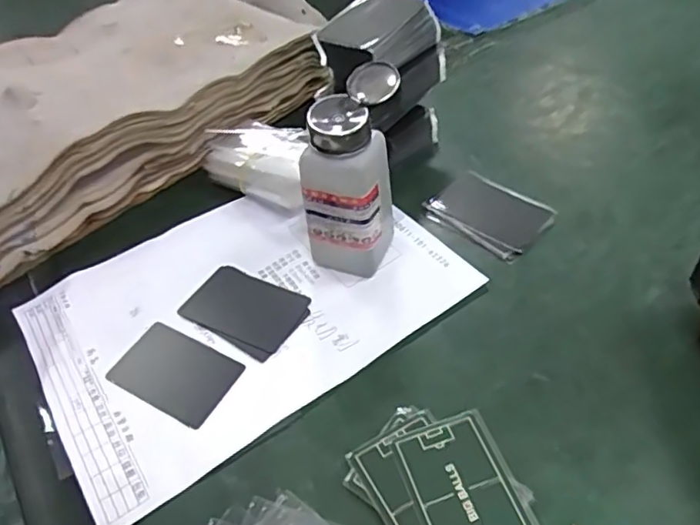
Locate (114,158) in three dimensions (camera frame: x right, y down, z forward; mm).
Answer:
(-201, -89, 493)

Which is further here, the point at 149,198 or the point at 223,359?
the point at 149,198

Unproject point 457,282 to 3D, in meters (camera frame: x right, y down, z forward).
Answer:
(0.080, 0.015, 0.429)

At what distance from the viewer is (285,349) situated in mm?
404

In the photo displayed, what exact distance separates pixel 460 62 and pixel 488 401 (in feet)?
1.383

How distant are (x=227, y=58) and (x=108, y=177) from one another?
0.162 metres

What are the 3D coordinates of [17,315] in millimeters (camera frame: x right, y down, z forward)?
(-255, 40, 443)

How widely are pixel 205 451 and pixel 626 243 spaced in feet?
1.111

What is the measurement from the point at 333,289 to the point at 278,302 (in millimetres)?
43

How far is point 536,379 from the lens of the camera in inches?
14.48

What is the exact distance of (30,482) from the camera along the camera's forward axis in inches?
14.57

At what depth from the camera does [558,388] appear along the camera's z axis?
0.361m

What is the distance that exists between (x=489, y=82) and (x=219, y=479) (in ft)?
1.551

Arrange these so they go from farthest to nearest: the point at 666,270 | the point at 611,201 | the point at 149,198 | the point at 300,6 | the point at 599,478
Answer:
1. the point at 300,6
2. the point at 149,198
3. the point at 611,201
4. the point at 666,270
5. the point at 599,478

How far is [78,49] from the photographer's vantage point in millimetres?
603

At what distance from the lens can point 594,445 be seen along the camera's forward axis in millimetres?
334

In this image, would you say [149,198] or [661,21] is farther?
[661,21]

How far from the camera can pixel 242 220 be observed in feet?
1.653

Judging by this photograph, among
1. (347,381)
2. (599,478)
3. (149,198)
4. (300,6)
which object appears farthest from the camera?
(300,6)

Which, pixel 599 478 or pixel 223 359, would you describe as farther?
pixel 223 359

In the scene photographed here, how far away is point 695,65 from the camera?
588 mm

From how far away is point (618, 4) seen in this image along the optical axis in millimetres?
686

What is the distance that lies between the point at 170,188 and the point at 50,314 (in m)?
0.163
